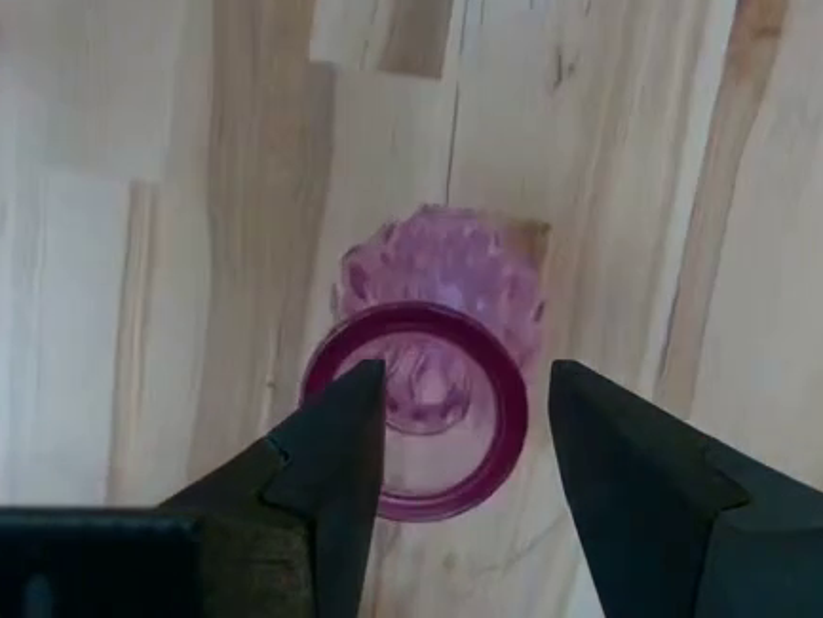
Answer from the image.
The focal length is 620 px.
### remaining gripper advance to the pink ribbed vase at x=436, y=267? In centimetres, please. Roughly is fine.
10 centimeters

